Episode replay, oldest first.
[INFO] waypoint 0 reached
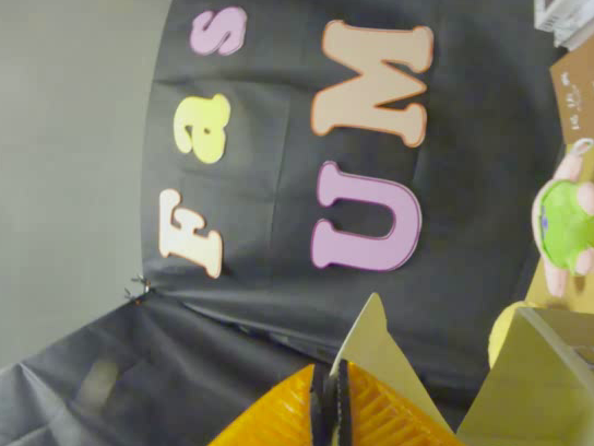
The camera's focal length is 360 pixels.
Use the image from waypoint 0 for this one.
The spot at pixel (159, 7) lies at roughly 117.0 cm from the camera.
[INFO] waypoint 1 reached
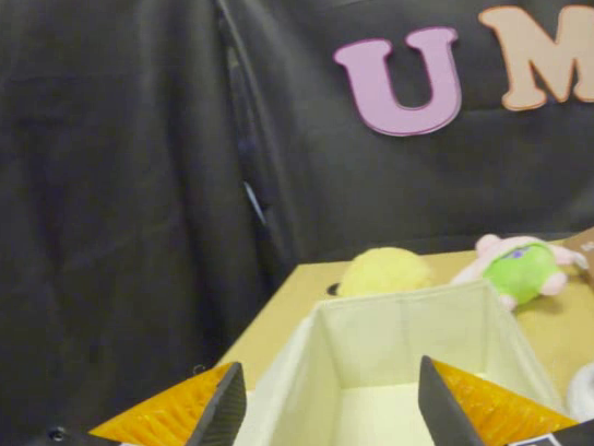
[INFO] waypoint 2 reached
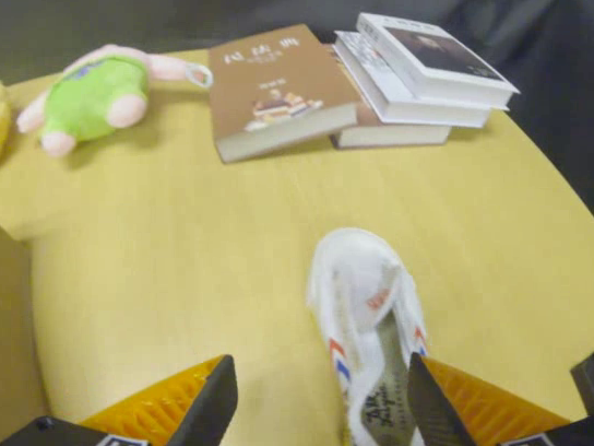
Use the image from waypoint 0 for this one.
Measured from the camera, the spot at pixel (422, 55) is 78.8 cm away.
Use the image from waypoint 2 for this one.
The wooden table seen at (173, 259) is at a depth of 31.4 cm.
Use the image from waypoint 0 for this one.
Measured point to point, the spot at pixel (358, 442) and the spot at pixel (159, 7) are 167.8 cm apart.
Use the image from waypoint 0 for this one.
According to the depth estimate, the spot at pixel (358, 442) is 7.9 cm from the camera.
